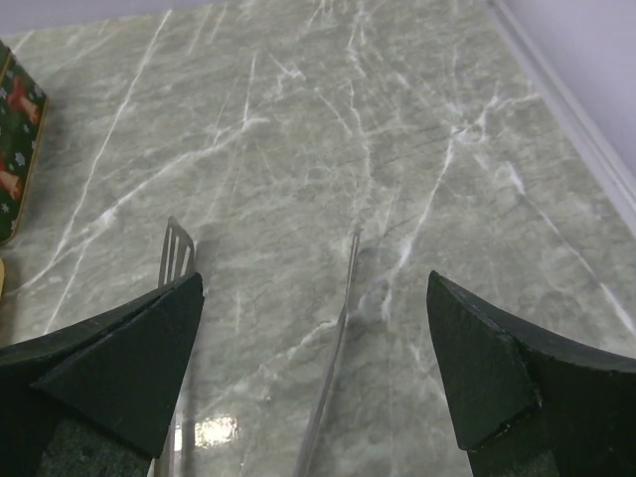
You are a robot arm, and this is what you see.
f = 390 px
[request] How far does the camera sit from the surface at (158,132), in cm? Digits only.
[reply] 34
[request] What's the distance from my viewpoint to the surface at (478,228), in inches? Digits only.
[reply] 11
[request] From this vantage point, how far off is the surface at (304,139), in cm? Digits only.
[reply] 32
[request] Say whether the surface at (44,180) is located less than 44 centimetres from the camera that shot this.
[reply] Yes
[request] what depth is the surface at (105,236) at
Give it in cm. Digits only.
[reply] 29
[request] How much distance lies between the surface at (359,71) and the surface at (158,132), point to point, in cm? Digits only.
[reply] 19
